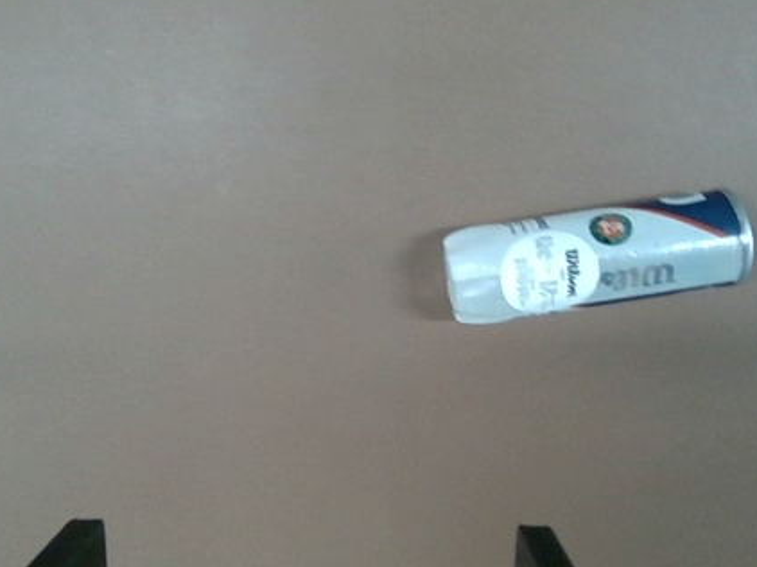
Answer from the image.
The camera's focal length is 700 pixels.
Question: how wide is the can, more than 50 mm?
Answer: yes

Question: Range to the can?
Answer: 497 mm

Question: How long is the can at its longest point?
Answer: 217 mm

